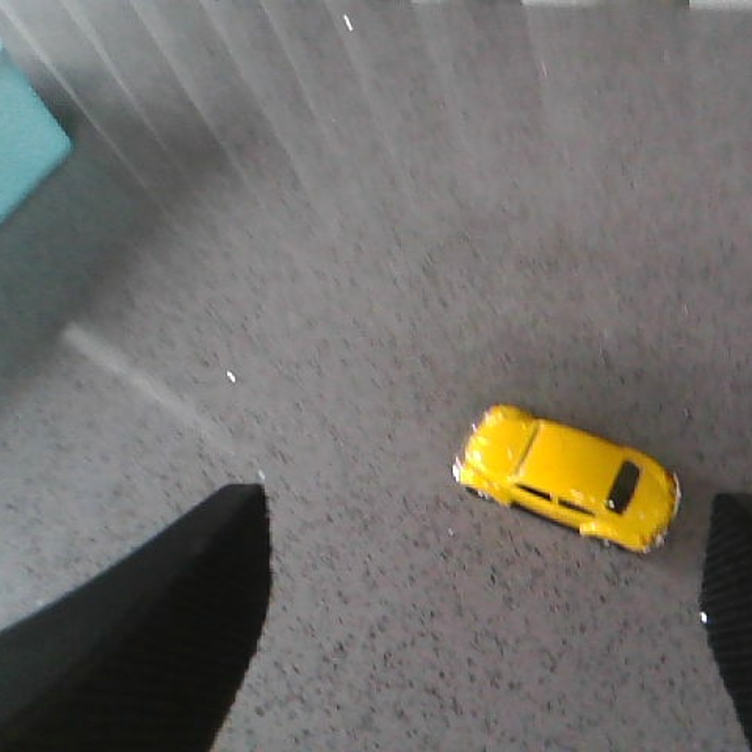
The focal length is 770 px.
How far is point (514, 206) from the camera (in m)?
0.502
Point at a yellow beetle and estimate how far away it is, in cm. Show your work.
Position in the image: (605, 489)
Edge pixels: (465, 440), (674, 516)
Size in the image = √((674 − 465)² + (516 − 440)²) = 222 px
Physical size ≈ 11.1 cm
Distance from the camera = focal length × physical size / size in the image = 770 × 11.1 / 222 = 38.5 cm
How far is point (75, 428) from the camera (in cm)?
49.6
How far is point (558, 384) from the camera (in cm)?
43.0
